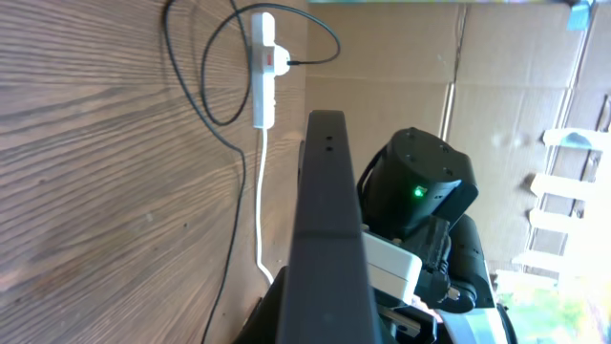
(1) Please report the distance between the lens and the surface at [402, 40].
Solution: 91 cm
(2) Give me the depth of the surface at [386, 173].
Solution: 22 cm
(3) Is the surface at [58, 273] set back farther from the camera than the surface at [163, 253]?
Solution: nope
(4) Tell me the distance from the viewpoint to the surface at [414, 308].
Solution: 20 cm
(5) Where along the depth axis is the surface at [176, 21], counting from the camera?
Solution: 35 cm
